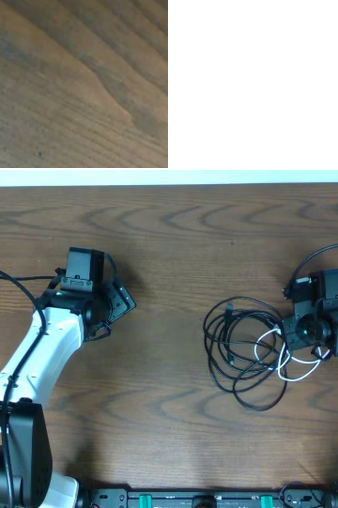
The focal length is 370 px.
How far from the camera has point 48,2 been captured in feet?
0.555

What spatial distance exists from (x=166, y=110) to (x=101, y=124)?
0.038 metres

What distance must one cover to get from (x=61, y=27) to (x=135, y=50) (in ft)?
0.135

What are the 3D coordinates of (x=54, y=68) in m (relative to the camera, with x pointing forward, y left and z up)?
(0.175, 0.014, 0.008)

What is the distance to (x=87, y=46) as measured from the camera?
180 mm

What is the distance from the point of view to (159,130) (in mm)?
203

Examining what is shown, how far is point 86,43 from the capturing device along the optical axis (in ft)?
0.589

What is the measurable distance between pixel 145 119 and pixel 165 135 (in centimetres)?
1.6

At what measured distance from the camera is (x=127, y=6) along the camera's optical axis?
0.184m

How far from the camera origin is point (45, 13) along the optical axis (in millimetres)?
169

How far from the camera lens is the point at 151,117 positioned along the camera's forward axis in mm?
200

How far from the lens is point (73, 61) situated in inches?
7.03

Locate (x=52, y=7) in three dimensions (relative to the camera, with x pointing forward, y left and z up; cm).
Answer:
(17.0, 1.5, 3.5)

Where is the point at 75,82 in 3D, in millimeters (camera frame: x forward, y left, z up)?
(181, 4, 1)

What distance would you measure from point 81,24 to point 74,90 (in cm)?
3.2

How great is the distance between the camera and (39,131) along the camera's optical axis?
0.583 ft
